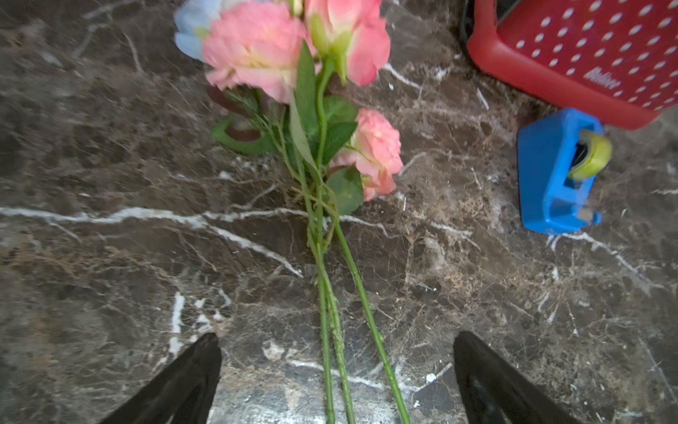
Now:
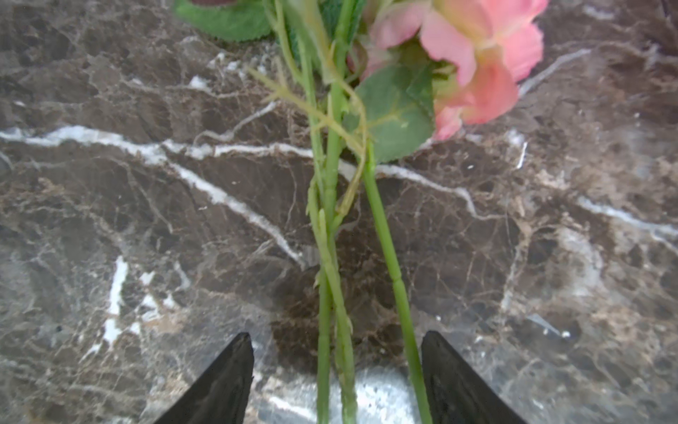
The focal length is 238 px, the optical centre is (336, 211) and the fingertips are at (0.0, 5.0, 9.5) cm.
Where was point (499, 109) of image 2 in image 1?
[390, 188]
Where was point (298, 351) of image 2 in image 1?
[304, 328]
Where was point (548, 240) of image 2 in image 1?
[421, 244]
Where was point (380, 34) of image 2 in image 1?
[338, 160]
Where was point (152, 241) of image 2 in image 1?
[201, 278]
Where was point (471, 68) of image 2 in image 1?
[376, 175]
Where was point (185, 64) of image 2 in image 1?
[215, 163]
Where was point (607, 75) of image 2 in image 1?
[434, 164]
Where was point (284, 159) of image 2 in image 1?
[284, 216]
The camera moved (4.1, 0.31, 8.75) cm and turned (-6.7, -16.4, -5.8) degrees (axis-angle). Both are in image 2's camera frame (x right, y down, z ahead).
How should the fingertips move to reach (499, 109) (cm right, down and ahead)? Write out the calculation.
In image 1: (390, 188)
Lens distortion: small
With the camera's turn undone = (390, 188) rotated by (6.7, 16.4, 5.8) degrees = (475, 165)
Shift in y = 165 − 109 = 56 px
Pixels from centre = 165 − 211 = -46 px
Depth = (focal length × move down − pixels from centre × move ahead) / shift = (238 × 0.31 − (-46) × 8.75) / 56 = (73.78 − (-402.5)) / 56 = 476.28 / 56 = 8.5 cm
Right of the camera ≈ 5.9 cm
Down from the camera ≈ -3.4 cm
Offset = (right, down, depth) − fingertips = (5.9, -3.4, 8.5) − (0.0, 5.0, 9.5) = (5.9, -8.4, -1.0) cm
If I closed now, would that point be between the fingertips? no
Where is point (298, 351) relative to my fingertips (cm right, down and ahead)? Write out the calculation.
In image 1: (304, 328)
Lens distortion: small
With the camera's turn undone = (304, 328) rotated by (6.7, 16.4, 5.8) degrees = (363, 295)
Shift in x = 363 − 298 = 65 px
Pixels from centre = 363 − 336 = 27 px
Depth = (focal length × move right − pixels from centre × move ahead) / shift = (238 × 4.1 − 27 × 8.75) / 65 = (975.8 − 236.25) / 65 = 739.55 / 65 = 11.4 cm
Right of the camera ≈ -1.8 cm
Down from the camera ≈ 6.3 cm
Offset = (right, down, depth) − fingertips = (-1.8, 6.3, 11.4) − (0.0, 5.0, 9.5) = (-1.8, 1.3, 1.9) cm
If I closed now, would that point be between the fingertips? no
